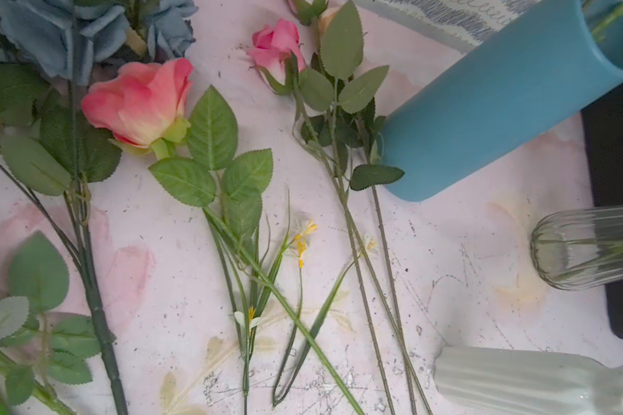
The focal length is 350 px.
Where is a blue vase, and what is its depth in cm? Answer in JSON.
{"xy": [538, 71], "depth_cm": 23.8}
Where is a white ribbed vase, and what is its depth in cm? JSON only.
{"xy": [573, 394], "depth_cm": 26.2}
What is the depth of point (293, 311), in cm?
32.3
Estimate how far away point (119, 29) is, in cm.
25.5
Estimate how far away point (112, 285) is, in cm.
27.8
